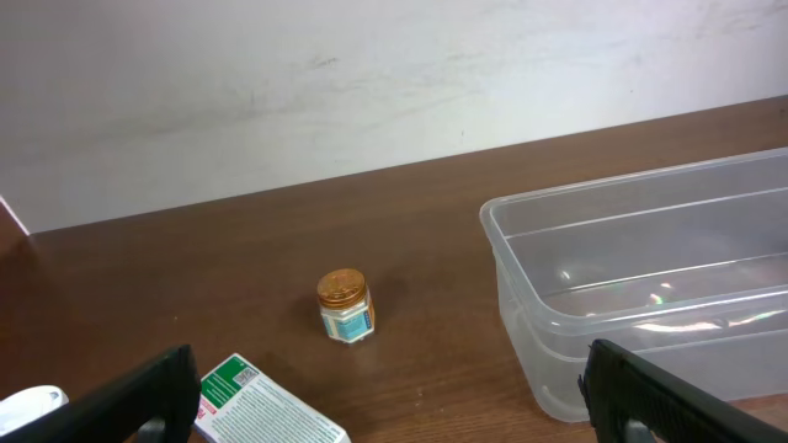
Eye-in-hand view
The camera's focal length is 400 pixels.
The gap between the jaw tips and the container located at (342, 289) is about 8.8 inches.
